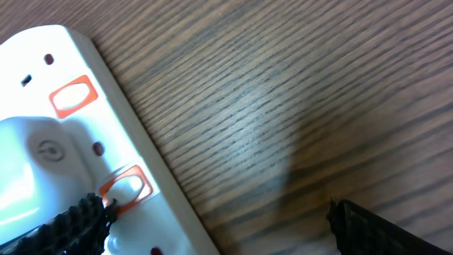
Relative to the gripper's fingertips, the grey power symbol seen at (51,151) is positioned 6.5 cm left, 2.7 cm up and 0.2 cm forward.
